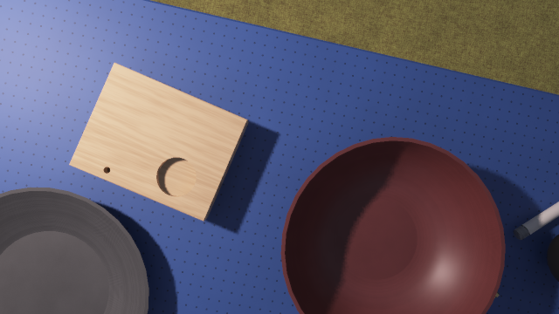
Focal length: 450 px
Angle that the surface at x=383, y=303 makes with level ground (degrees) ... 35 deg
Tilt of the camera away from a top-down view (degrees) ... 3 deg
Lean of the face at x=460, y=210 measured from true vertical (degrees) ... 37 deg
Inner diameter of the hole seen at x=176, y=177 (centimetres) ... 3.2 centimetres
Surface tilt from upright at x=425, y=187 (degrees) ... 48 deg
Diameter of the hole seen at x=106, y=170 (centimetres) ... 0.5 centimetres
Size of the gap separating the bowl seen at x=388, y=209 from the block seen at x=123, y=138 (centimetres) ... 6.3 centimetres
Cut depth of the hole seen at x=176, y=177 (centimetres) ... 0.7 centimetres
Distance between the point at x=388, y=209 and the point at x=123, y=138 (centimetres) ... 23.4 centimetres
